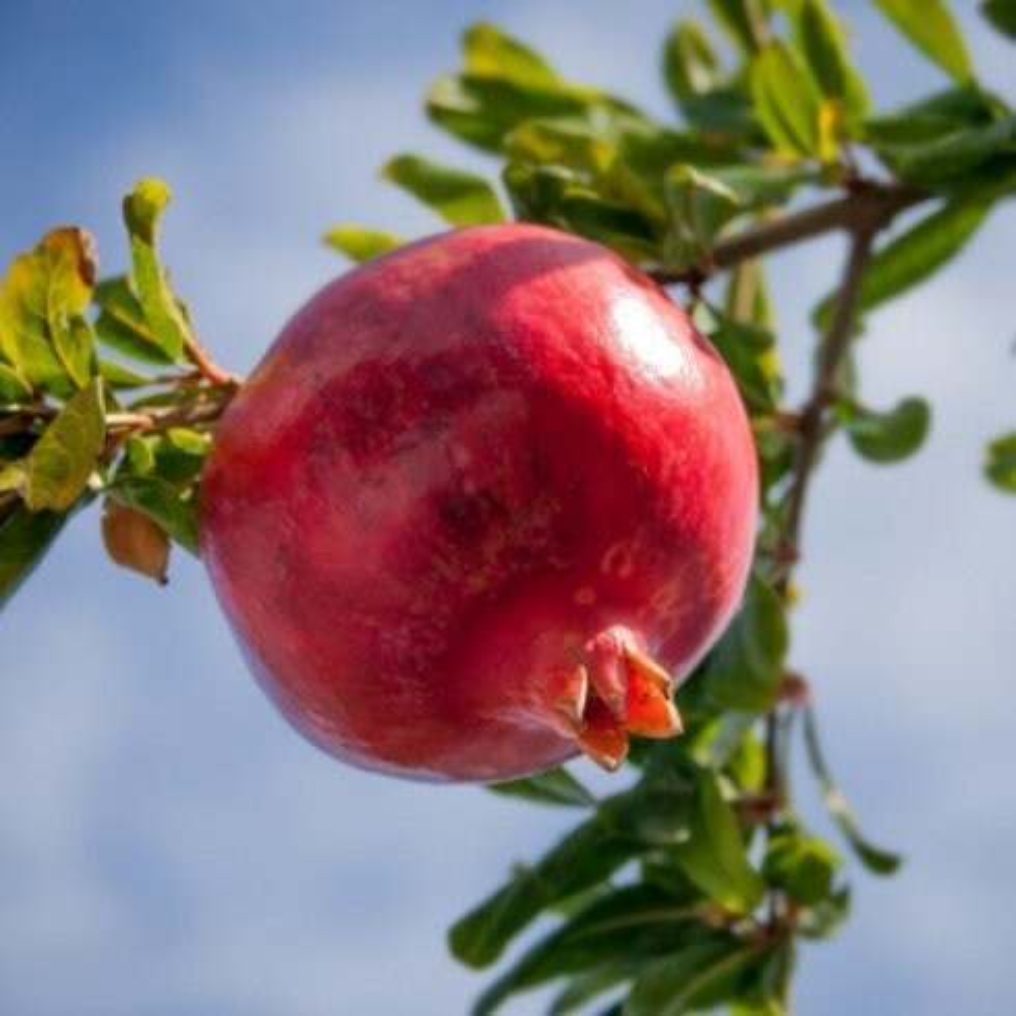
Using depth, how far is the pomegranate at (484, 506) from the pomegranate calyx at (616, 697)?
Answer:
3.3 cm
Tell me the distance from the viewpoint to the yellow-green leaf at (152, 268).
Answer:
43.9 cm
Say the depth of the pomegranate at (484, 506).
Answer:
38.6 cm
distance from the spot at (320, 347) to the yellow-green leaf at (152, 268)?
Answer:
4.9 cm
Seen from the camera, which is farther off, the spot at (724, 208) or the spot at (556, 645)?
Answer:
the spot at (724, 208)
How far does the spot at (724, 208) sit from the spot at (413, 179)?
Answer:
10.1 cm
